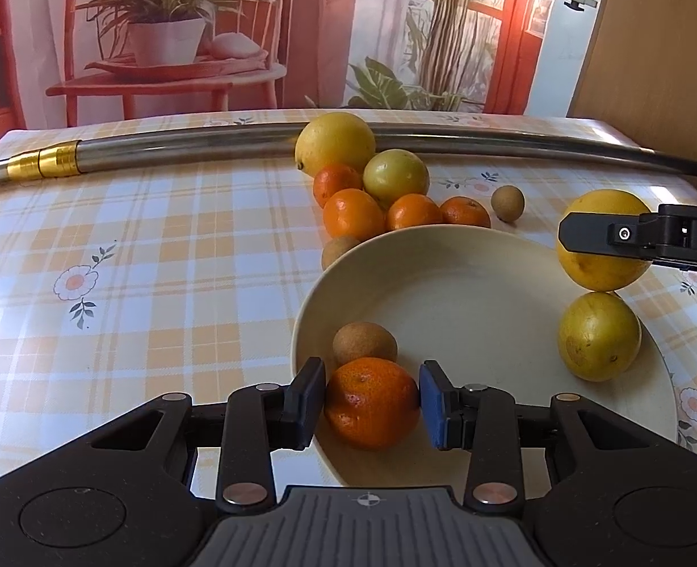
small brown fruit (x, y): (508, 204)
Distance (the point at (116, 224), the yellow-green citrus at (598, 336)): 305 mm
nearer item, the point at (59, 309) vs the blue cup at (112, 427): Not in this picture
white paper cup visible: No
farther target (the point at (115, 225), the long metal pole at (179, 150)): The long metal pole at (179, 150)
